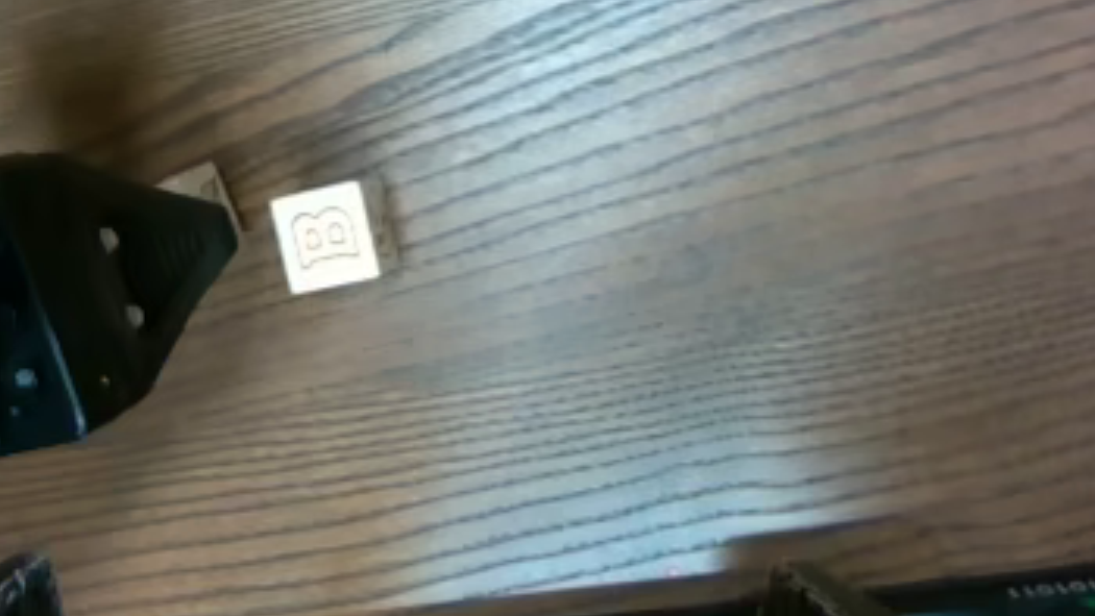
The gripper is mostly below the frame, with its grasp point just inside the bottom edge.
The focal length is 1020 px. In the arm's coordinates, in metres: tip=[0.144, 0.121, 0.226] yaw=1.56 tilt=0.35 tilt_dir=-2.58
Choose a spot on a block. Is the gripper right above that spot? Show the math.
Block: pixel (333, 232)
Where the gripper would land: (553, 250)
Gap right in the image ≈ -0.065 m
Gap up in the image ≈ 0.007 m
Image right, in the arm's axes = (cos(yaw), sin(yaw)) = (cos(1.56), sin(1.56)) = (0.011, 1.000)
Image up, in the arm's axes = (-sin(yaw), cos(yaw)) = (-1.000, 0.011)
Move = gap right × image right + gap up × image up = -0.065 × (0.011, 1.000) + 0.007 × (-1.000, 0.011) = (-0.008, -0.065) m
New position = tip + move = (0.144, 0.121) + (-0.008, -0.065) = (0.136, 0.056) m
Distance to move = √((-0.008)² + (-0.065)²) = 0.065 m
Lined up (within 0.02 m)? 0.065 ≥ 0.02, so no
